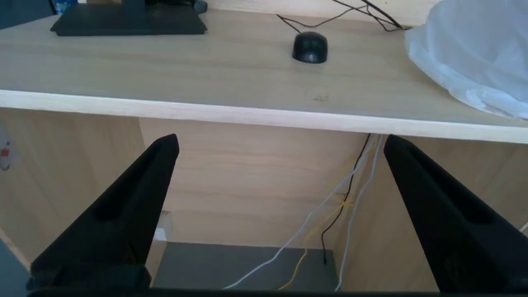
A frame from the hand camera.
[INFO] the black computer mouse width, estimated (centimeters): 4.6
[INFO] greater camera distance (the white plastic shopping bag, the black computer mouse): black computer mouse
